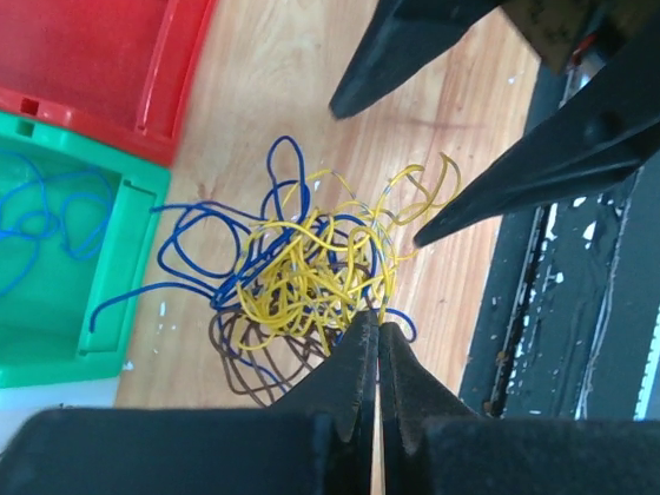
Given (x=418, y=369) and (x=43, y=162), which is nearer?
(x=418, y=369)

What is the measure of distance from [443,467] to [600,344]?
0.41m

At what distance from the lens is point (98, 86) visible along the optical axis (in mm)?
319

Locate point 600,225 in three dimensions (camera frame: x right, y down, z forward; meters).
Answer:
(0.212, -0.017, 0.381)

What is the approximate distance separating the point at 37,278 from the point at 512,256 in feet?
1.04

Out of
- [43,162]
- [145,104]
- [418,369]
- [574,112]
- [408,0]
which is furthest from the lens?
[43,162]

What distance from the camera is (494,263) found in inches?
14.70

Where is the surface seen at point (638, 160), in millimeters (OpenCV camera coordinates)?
(99, -28, 155)

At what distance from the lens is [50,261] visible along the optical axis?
0.32 m

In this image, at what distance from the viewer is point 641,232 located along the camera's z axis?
0.38 m

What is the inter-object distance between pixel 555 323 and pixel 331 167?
0.681ft

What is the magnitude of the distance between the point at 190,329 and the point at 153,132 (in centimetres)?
12.3

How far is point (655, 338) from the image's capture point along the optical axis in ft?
1.27

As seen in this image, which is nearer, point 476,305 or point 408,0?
point 408,0

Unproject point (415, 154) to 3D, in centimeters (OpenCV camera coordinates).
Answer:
(6.0, -6.5, 35.5)

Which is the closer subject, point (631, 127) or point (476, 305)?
point (631, 127)

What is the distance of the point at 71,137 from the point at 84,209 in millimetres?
80

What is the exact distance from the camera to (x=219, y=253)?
334 millimetres

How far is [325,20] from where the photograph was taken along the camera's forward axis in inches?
13.51

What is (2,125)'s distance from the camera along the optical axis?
9.50 inches

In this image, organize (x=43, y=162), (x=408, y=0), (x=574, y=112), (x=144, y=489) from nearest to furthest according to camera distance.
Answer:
(x=144, y=489)
(x=574, y=112)
(x=408, y=0)
(x=43, y=162)

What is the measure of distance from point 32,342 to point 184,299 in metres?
0.08

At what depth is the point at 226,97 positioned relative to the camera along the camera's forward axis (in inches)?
13.14
